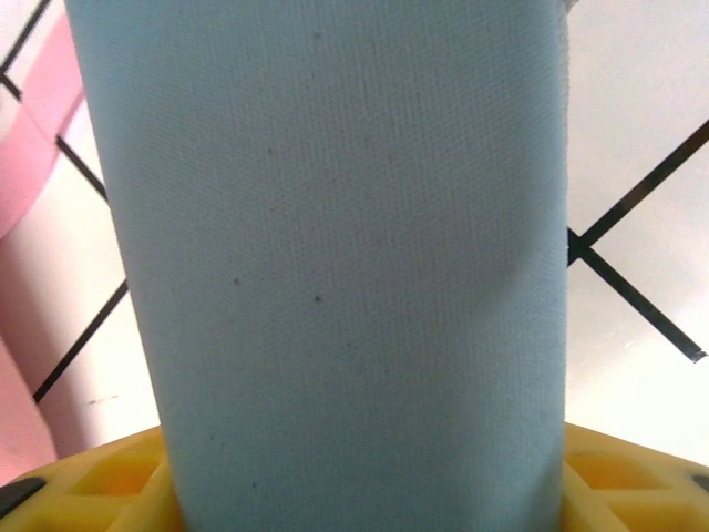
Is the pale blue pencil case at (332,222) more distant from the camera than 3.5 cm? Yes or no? yes
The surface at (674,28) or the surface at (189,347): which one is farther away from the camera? the surface at (674,28)
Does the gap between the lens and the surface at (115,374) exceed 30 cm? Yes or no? no
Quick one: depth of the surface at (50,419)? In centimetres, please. 17.7 cm
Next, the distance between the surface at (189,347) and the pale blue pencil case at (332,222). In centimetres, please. 2.6 cm
